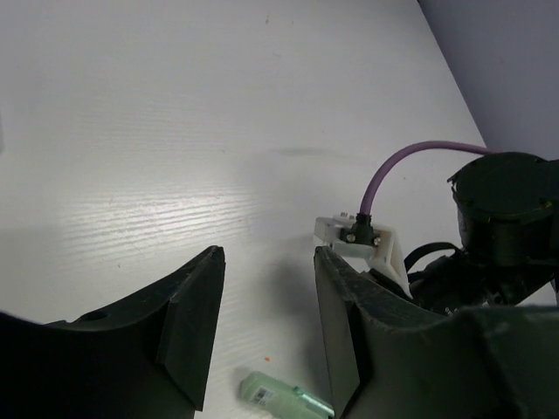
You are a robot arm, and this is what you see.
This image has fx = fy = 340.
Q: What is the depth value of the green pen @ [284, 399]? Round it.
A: About 26 centimeters.
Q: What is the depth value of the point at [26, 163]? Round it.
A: About 23 centimeters.
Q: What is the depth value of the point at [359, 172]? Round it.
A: About 41 centimeters.
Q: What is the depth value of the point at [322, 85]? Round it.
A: About 43 centimeters.
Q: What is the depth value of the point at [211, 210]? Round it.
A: About 29 centimeters.
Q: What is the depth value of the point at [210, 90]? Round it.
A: About 33 centimeters.
